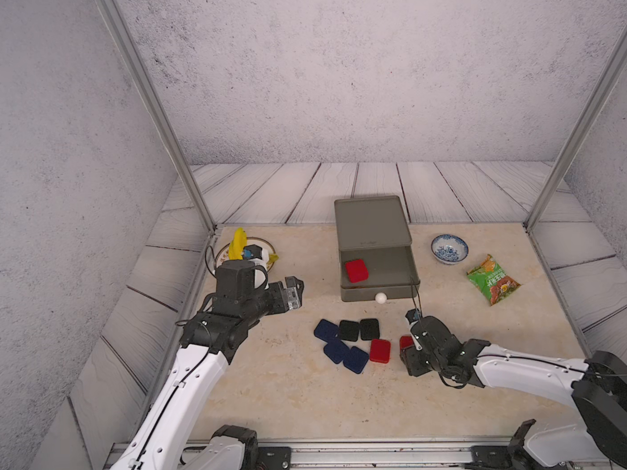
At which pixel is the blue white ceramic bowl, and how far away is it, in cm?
(450, 250), 113.8 cm
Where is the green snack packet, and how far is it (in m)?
(489, 277), 1.012 m
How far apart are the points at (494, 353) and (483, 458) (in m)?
0.317
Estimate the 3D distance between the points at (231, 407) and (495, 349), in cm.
64.1
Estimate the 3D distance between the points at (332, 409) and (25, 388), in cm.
58.5
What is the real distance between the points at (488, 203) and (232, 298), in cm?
97.7
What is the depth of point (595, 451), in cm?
48.9
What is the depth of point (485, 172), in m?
1.113
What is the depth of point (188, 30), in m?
0.803
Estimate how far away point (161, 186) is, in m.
0.971
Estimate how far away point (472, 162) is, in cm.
108.8
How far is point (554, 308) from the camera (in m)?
1.021
